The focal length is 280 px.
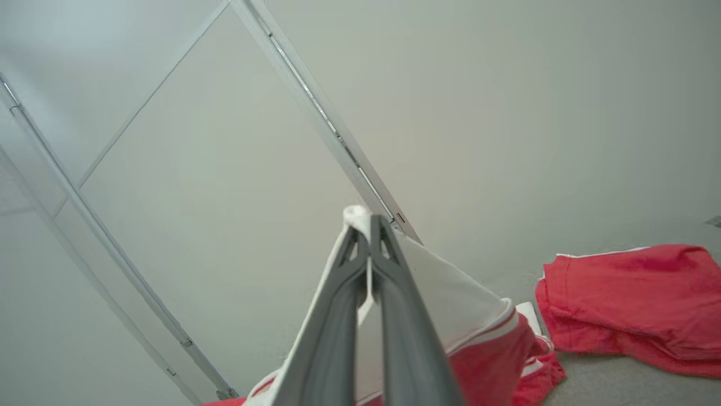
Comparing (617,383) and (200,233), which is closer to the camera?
(617,383)

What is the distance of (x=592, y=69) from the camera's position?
1.924ft

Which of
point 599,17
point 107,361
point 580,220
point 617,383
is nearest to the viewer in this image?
point 617,383

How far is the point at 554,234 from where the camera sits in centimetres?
69.0

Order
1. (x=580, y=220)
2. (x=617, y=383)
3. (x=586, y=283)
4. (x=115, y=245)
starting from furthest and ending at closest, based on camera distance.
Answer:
1. (x=115, y=245)
2. (x=580, y=220)
3. (x=586, y=283)
4. (x=617, y=383)

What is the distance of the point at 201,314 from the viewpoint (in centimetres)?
104.5

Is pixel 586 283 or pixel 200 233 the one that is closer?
pixel 586 283

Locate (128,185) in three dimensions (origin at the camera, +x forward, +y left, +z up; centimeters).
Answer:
(94.1, 80.6, 5.9)

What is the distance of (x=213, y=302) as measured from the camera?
3.327 feet

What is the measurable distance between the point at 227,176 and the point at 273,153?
18.1cm

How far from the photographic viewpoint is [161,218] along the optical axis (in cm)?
96.9

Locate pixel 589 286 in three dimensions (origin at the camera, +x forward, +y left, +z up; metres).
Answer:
(0.277, -0.237, -0.086)

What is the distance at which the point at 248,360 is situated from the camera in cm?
104.5

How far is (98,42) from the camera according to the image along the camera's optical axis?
2.495 feet

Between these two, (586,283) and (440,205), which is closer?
(586,283)

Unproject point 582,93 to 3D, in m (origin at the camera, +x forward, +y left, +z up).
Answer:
(0.603, -0.503, 0.246)

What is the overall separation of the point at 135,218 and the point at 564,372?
4.163 feet

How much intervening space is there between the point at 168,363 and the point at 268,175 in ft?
2.75

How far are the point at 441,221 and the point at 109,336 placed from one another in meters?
1.17

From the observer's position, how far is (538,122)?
2.097 ft

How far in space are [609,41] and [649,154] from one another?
0.27 meters

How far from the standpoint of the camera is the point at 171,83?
79.1 cm

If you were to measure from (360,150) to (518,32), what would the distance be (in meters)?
0.45
